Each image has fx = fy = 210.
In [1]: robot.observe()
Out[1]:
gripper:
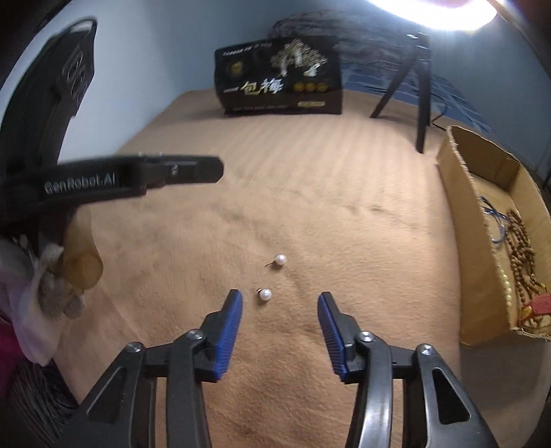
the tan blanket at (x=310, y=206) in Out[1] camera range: 209 mm
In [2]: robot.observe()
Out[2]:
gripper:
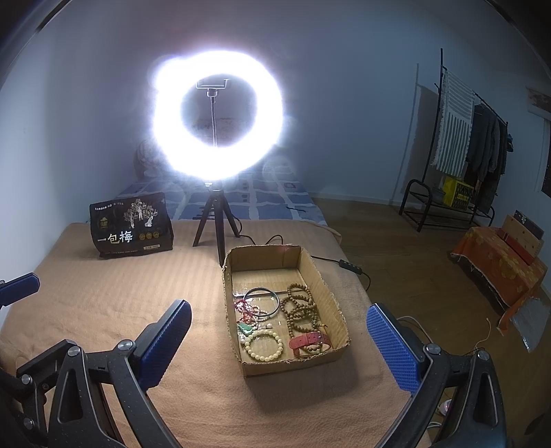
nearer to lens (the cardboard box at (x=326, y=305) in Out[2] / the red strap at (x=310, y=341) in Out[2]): the red strap
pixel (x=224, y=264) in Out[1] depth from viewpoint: 186 mm
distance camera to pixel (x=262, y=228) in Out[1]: 202 mm
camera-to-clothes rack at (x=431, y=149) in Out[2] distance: 1280 mm
